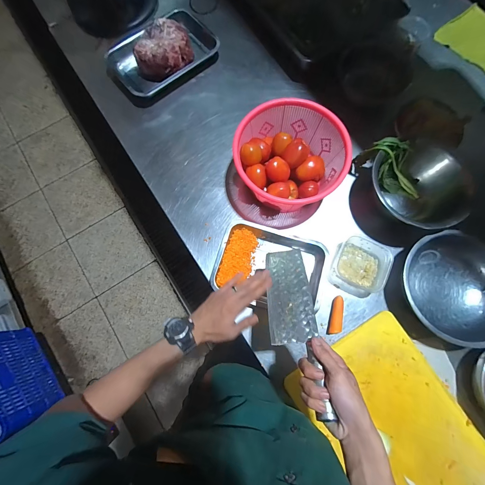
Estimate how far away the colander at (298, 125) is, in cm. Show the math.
Edges: (232, 154), (352, 154)
Actual size ≈ 29.2 cm
Apparent size = 352 - 232 = 120 px
Focal length ≈ 250 px
Depth = focal length × actual size / apparent size = 250 × 29.2 / 120 = 60.8 cm
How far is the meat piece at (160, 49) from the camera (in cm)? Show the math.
Edges: (136, 63), (187, 32)
Actual size ≈ 16.7 cm
Apparent size = √((187 - 136)² + (63 - 32)²) = 60 px
Depth = focal length × actual size / apparent size = 250 × 16.7 / 60 = 69.6 cm
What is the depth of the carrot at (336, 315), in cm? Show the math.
Edges: (339, 295), (333, 334)
Actual size ≈ 9.2 cm
Apparent size = √((339 - 333)² + (334 - 295)²) = 39 px
Depth = focal length × actual size / apparent size = 250 × 9.2 / 39 = 59.0 cm
